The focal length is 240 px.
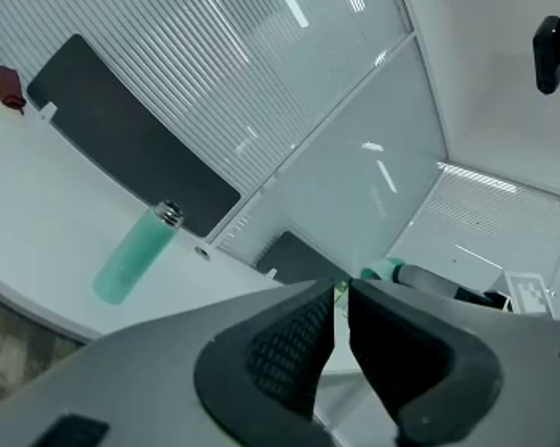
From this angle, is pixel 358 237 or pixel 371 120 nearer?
pixel 371 120

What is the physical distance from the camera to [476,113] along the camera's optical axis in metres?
1.550

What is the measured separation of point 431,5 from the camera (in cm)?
89.3

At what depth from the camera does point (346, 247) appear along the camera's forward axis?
152.9 centimetres

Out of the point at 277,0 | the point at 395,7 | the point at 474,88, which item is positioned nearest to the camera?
the point at 277,0

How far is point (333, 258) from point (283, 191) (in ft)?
2.050

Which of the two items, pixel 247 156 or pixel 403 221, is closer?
pixel 247 156

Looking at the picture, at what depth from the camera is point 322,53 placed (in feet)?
2.854

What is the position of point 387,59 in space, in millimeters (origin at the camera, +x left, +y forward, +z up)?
(-560, 1015, 890)

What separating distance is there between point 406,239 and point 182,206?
163.8 centimetres

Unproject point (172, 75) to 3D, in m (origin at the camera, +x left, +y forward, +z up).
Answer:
(0.388, 0.710, 0.471)

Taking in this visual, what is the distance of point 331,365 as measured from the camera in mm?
812

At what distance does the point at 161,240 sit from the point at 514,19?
2266 millimetres

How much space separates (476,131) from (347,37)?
1.670 m

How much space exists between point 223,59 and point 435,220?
1.831m

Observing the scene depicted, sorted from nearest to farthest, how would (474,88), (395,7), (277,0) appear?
(277,0) < (395,7) < (474,88)

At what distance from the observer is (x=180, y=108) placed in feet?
2.550

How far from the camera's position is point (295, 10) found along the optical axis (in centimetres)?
73.2

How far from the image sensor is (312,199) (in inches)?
48.17

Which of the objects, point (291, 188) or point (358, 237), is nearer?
point (291, 188)

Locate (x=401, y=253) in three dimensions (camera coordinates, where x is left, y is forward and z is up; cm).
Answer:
(-94.2, 176.8, -27.4)

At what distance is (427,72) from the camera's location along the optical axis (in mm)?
1172

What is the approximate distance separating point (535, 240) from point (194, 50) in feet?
7.236
